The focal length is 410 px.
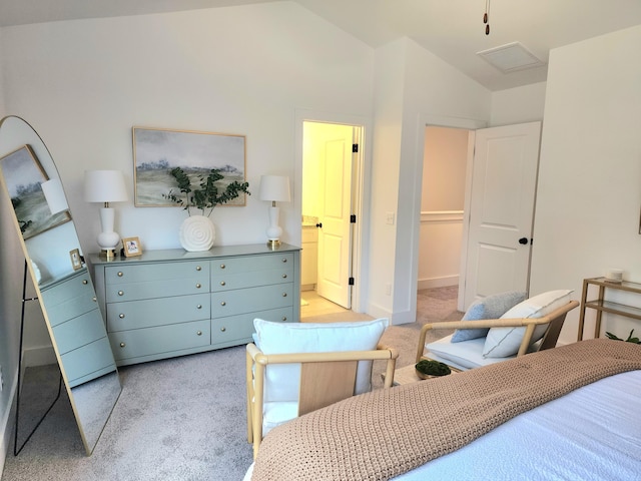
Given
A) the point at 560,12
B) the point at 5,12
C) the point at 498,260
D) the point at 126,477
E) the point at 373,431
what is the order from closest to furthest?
1. the point at 373,431
2. the point at 126,477
3. the point at 5,12
4. the point at 560,12
5. the point at 498,260

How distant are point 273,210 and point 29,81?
1998 mm

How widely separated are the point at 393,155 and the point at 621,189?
1.84 meters

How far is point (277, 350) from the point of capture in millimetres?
1604

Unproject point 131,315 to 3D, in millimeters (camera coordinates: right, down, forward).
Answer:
(-1364, 539, 2969)

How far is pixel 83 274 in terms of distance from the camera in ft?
8.41

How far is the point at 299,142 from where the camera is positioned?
154 inches

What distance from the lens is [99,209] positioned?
3135mm

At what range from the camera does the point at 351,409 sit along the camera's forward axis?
135 cm

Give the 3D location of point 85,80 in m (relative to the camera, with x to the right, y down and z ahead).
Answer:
(-1.73, -1.18, 3.03)

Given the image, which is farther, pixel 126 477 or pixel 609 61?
pixel 609 61

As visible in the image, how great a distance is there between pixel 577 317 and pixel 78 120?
4171mm

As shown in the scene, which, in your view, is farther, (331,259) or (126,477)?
(331,259)

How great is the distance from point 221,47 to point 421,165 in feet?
6.87

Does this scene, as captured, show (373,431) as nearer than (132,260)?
Yes

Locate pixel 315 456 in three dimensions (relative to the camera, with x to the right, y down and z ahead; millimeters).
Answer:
(-12, 587, 1118)

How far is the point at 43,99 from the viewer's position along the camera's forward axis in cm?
292

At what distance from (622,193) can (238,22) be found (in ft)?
10.9

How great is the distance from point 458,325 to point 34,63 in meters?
3.29

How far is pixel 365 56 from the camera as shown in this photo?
13.5 feet

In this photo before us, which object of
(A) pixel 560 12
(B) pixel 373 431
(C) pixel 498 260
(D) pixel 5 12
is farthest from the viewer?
(C) pixel 498 260

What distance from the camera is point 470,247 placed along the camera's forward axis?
4465 millimetres

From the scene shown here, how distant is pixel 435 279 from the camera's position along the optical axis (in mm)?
5859
